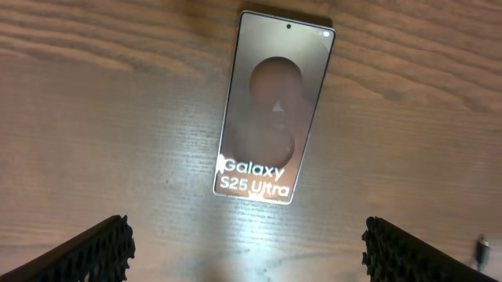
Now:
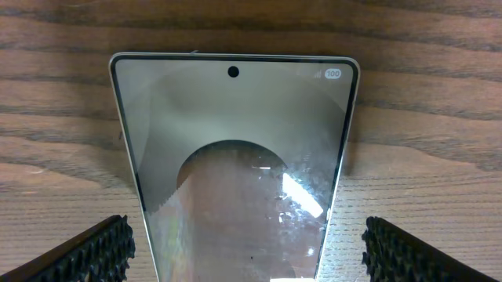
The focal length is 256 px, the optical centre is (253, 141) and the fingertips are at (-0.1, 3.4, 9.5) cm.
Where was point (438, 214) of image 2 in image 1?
[367, 123]
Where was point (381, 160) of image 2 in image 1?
[340, 85]
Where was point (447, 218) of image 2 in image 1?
[371, 127]
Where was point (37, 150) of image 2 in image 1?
[184, 52]
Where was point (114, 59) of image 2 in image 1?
[243, 12]
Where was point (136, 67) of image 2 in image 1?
[251, 18]
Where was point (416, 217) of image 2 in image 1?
[356, 123]
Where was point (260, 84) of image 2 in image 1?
[297, 34]
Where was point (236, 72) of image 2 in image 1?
[289, 27]
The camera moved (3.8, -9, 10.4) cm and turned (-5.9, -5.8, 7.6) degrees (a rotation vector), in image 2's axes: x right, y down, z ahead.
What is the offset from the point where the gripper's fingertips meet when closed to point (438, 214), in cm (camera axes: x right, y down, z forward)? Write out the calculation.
Match in image 1: (367, 123)
Lens distortion: small
With the camera's turn undone = (367, 123) rotated by (5.9, 5.8, -7.6) degrees = (396, 77)
Disparity in y = 77 - 214 = -137 px
Pixels from centre = 77 - 141 = -64 px
Depth = (focal length · move down - pixels from centre · move ahead) / disparity = (256 · (-9) - (-64) · 10.4) / (-137) = (-2304 - (-665.6)) / (-137) = -1638.4 / (-137) = 12.0 cm
Right of the camera ≈ 8.9 cm
Down from the camera ≈ 3.4 cm
Offset = (right, down, depth) - fingertips = (8.9, 3.4, 12.0) - (-0.1, 3.4, 9.5) = (9.0, 0.0, 2.5) cm
Would closing now pinch that exact spot? no
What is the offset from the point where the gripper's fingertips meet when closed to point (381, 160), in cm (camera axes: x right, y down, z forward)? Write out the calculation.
Match in image 1: (340, 85)
Lens distortion: small
With the camera's turn undone = (340, 85) rotated by (5.9, 5.8, -7.6) degrees = (363, 40)
Disparity in y = 40 - 160 = -120 px
Pixels from centre = 40 - 141 = -101 px
Depth = (focal length · move down - pixels from centre · move ahead) / disparity = (256 · (-9) - (-101) · 10.4) / (-120) = (-2304 - (-1050.4)) / (-120) = -1253.6 / (-120) = 10.4 cm
Right of the camera = (x - centre x) · depth / focal length = (381 - 253) · 10.4 / 256 = 5.2 cm
Down from the camera = (y - centre y) · depth / focal length = (160 - 141) · 10.4 / 256 = 0.8 cm
Offset = (right, down, depth) - fingertips = (5.2, 0.8, 10.4) - (-0.1, 3.4, 9.5) = (5.3, -2.6, 0.9) cm
Would closing now pinch that exact spot? no
